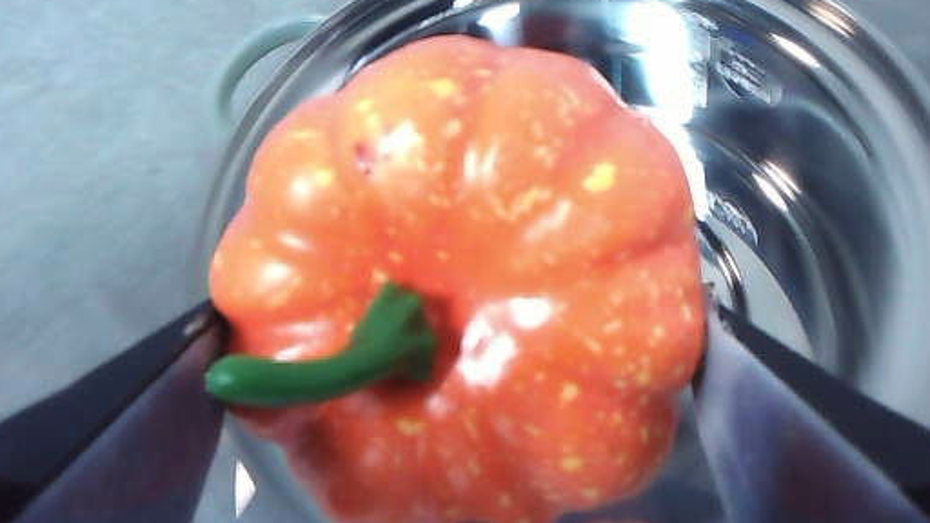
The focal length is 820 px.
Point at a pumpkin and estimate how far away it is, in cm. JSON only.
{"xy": [502, 218], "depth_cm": 11.9}
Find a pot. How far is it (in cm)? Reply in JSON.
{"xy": [829, 164], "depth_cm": 27.5}
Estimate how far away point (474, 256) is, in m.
0.121
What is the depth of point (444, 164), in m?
0.120
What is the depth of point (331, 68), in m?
0.323
